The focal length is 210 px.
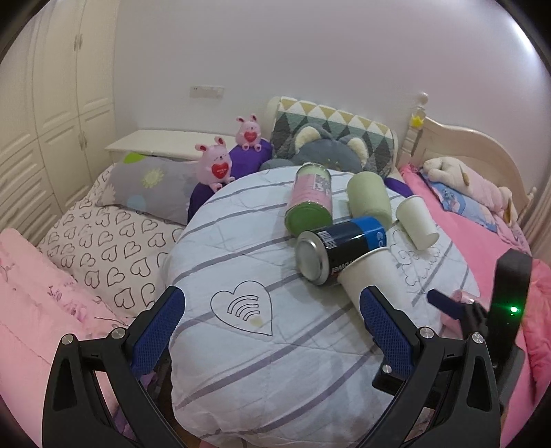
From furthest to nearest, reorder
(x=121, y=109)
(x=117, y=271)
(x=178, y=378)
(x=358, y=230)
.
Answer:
(x=121, y=109) → (x=117, y=271) → (x=358, y=230) → (x=178, y=378)

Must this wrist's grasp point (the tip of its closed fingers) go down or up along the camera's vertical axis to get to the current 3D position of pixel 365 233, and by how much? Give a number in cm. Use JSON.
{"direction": "up", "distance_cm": 2.6}

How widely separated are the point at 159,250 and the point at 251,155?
53.7cm

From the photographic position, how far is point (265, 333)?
189 millimetres

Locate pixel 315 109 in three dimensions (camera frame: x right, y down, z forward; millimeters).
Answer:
(240, -621, 987)

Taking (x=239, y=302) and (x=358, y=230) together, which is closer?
(x=239, y=302)

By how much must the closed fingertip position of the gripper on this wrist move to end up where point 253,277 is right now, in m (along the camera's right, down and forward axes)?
(-0.019, 0.023, 0.107)

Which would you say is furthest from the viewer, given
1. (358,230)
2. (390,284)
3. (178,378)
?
(358,230)

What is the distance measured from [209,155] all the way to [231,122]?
811 mm

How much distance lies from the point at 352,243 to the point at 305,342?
11.8 cm

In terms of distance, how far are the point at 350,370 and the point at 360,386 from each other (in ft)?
0.070

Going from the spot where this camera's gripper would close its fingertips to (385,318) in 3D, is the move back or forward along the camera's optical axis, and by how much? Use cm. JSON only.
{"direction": "back", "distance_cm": 5.2}

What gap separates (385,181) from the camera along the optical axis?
0.949 metres

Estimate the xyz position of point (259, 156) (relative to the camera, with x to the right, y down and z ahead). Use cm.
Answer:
(-4.9, -29.5, 86.7)

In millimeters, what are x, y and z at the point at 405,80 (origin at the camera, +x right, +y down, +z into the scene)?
(770, -830, 807)

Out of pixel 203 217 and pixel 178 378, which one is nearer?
pixel 178 378

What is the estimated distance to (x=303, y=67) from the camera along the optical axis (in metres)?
0.930

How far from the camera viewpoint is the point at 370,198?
1.037 ft

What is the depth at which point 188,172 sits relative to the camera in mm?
916

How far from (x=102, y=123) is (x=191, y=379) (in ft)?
6.325

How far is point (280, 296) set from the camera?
0.224m

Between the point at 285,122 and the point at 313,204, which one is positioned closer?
the point at 313,204

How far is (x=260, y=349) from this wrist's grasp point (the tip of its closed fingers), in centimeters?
9.3

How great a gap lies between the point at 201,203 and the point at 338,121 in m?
0.806

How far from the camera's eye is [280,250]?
0.277 metres

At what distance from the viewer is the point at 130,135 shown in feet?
4.065

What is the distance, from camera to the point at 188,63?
993 millimetres
